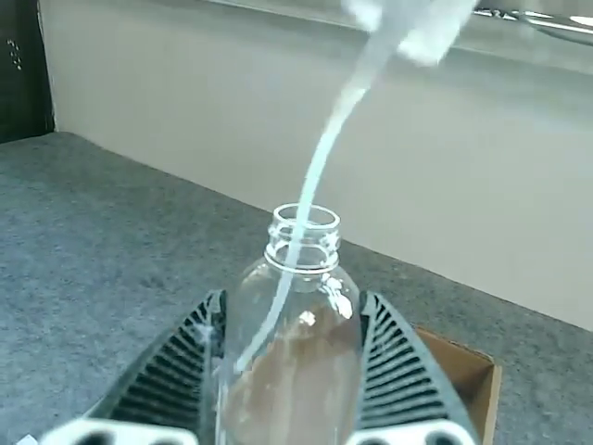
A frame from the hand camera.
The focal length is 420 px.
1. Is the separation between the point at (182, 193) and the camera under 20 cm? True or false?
False
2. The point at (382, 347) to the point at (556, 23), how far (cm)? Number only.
33.5
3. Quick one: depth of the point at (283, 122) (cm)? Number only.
50.2
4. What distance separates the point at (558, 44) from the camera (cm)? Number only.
33.4
